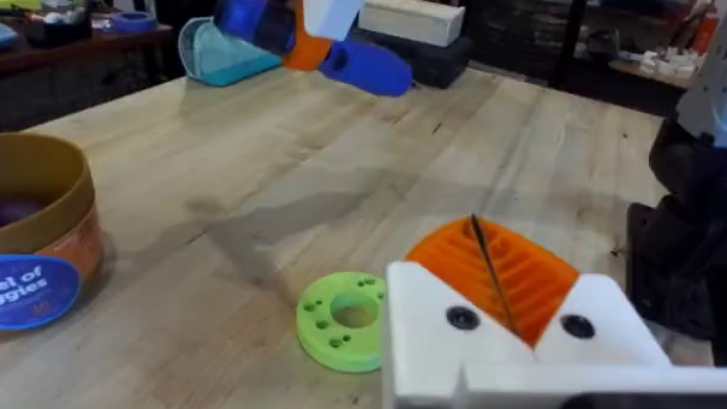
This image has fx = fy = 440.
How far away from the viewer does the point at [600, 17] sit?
around 155.0 centimeters

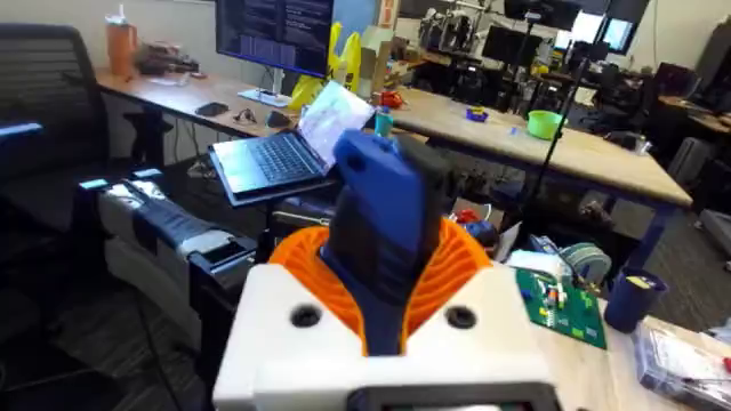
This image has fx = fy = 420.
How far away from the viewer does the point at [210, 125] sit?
around 165.2 centimeters

